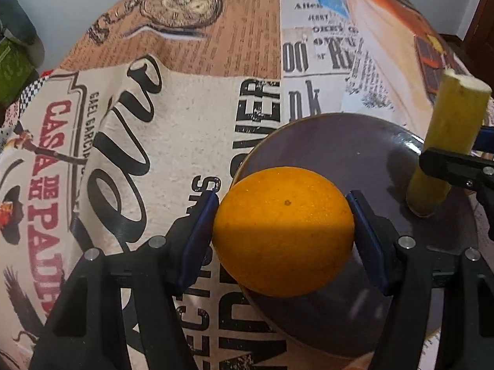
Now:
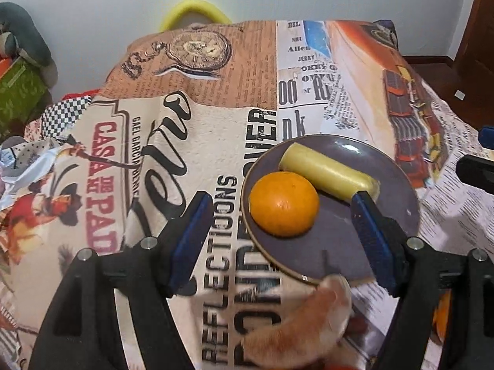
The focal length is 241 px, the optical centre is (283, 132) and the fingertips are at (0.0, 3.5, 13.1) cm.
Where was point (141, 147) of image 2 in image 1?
[94, 134]
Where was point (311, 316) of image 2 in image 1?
out of view
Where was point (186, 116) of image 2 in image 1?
[155, 88]
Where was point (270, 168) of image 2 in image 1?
[271, 162]
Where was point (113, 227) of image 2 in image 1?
[57, 248]
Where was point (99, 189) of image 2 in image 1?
[42, 193]
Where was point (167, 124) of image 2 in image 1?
[126, 100]
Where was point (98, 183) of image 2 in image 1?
[41, 185]
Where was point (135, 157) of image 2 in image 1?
[86, 148]
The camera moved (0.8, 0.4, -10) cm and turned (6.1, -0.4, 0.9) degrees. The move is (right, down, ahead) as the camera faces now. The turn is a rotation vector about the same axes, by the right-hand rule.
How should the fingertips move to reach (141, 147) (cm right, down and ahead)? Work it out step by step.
In image 1: (94, 134)
Lens distortion: too large to triangulate
Depth by eye ~ 28.1 cm
Right of the camera ~ -18.9 cm
Down from the camera ~ 2.0 cm
From the fingertips = (right, down, depth) - fingertips = (-18.9, 2.0, 28.1) - (0.0, 3.5, 13.1) = (-18.9, -1.5, 15.0) cm
Between the fingers? no
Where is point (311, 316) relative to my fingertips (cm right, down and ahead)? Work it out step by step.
In image 1: out of view, so can't triangulate
Depth by eye ~ 14.7 cm
Right of the camera ~ 2.2 cm
Down from the camera ~ 14.4 cm
From the fingertips = (right, down, depth) - fingertips = (2.2, 14.4, 14.7) - (0.0, 3.5, 13.1) = (2.2, 10.9, 1.6) cm
Between the fingers? no
